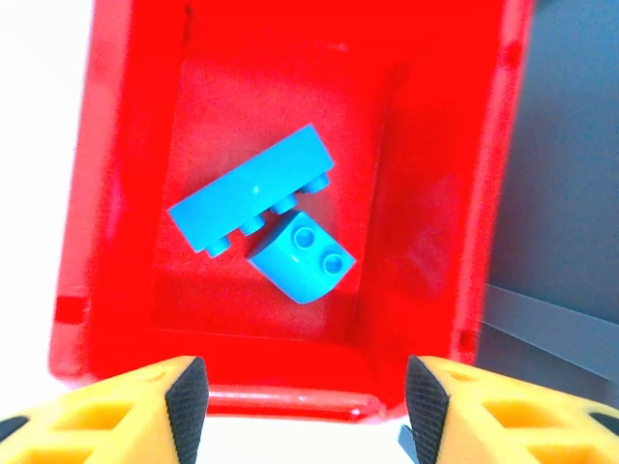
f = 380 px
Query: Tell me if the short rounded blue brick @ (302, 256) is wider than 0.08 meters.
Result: No
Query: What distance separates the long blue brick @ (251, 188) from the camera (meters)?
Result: 0.143 meters, roughly.
